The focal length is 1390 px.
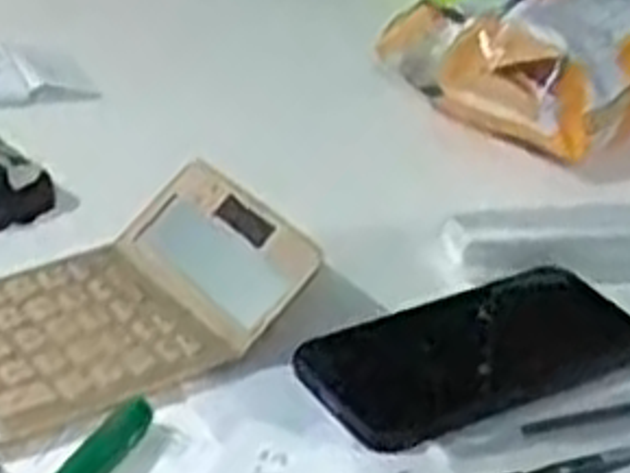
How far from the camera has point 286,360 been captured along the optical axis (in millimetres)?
611

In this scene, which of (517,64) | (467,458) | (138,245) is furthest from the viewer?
(517,64)

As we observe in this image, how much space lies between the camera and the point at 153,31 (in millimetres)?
1245

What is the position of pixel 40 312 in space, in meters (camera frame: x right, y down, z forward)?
(-0.119, 0.033, 0.620)

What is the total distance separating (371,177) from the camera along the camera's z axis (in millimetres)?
1202

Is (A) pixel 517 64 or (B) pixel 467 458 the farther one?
(A) pixel 517 64

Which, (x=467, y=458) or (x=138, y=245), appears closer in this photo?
(x=467, y=458)

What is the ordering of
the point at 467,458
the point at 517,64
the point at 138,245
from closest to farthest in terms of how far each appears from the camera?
the point at 467,458, the point at 138,245, the point at 517,64

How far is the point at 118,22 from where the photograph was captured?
1.26m

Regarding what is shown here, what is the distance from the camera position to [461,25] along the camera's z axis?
2.668 feet

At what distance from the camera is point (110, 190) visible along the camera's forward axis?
1327 millimetres

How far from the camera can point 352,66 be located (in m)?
1.15

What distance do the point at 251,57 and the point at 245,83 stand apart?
0.03m

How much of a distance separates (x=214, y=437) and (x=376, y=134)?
2.048 ft

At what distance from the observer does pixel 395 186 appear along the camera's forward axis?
1.19 m

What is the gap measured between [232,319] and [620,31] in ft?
1.08

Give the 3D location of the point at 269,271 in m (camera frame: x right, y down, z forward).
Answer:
(-0.020, 0.016, 0.624)

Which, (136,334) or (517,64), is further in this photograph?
(517,64)

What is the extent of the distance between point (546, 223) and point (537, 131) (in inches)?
4.39

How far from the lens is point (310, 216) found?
1253 mm

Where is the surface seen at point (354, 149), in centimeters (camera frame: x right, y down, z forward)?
(3.4, -7.5, 119.3)

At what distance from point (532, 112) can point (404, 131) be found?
1.174ft

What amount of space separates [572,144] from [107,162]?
0.64 metres
